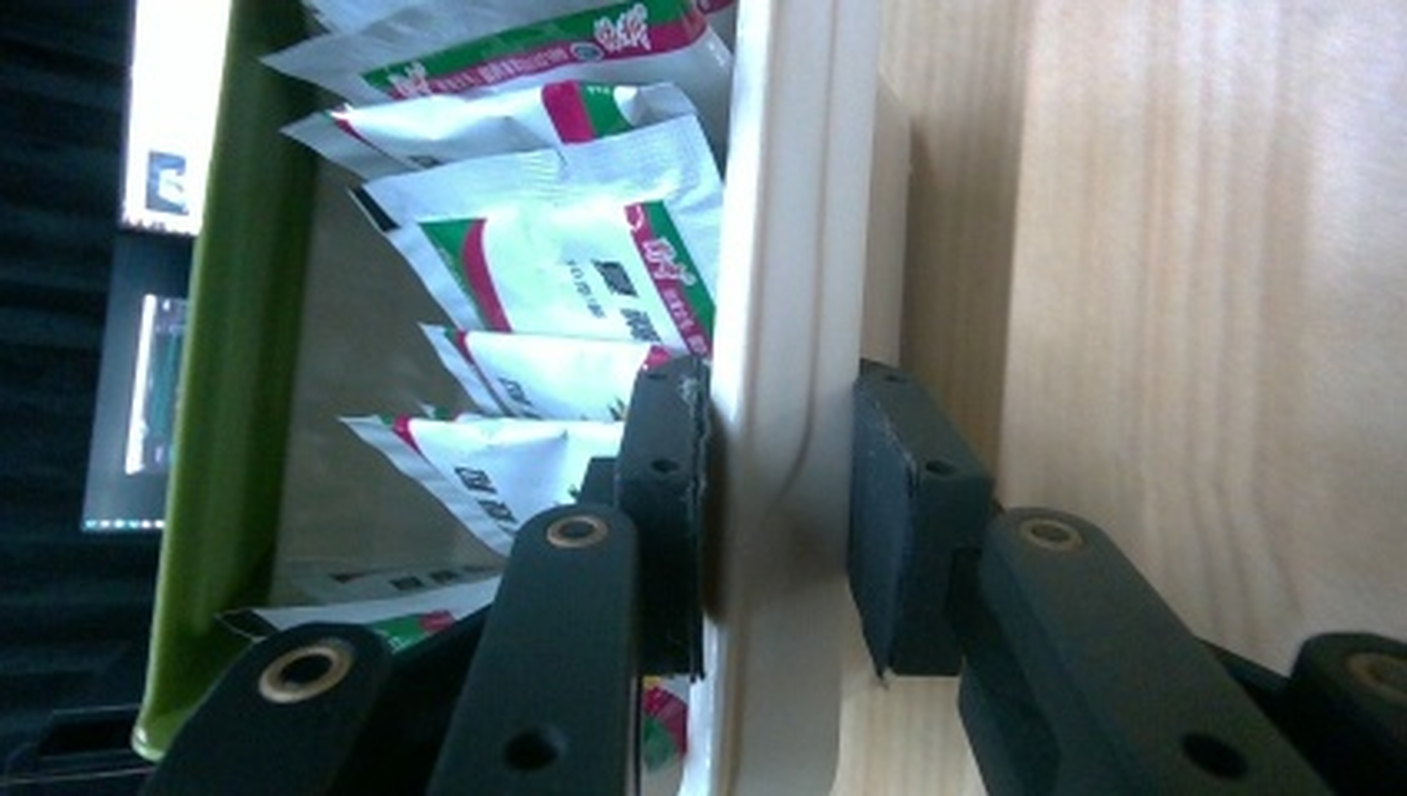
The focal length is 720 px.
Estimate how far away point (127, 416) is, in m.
1.466
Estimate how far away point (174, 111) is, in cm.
136.7
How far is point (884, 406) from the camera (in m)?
0.086
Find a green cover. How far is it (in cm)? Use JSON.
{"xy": [250, 250], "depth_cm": 13.7}
